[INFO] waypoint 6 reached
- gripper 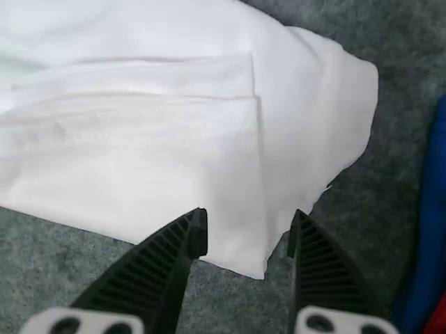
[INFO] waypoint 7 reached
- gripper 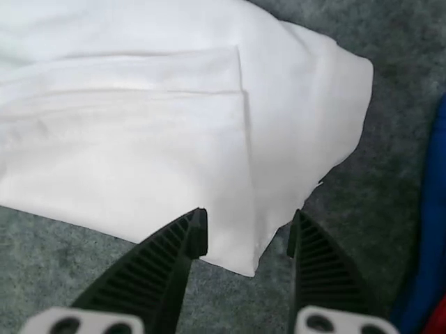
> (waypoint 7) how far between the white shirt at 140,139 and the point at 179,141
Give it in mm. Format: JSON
{"answer_mm": 20}
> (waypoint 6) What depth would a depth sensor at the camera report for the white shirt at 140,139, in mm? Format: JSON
{"answer_mm": 158}
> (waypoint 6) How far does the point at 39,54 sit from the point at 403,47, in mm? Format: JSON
{"answer_mm": 177}
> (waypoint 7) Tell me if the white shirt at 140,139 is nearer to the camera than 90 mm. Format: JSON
{"answer": false}
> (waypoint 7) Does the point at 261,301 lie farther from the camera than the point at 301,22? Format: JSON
{"answer": true}
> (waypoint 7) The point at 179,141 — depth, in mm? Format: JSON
{"answer_mm": 160}
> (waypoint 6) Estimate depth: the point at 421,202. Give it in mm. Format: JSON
{"answer_mm": 170}
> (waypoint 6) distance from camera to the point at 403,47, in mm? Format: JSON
{"answer_mm": 160}
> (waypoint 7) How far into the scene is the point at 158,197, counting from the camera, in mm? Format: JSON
{"answer_mm": 164}
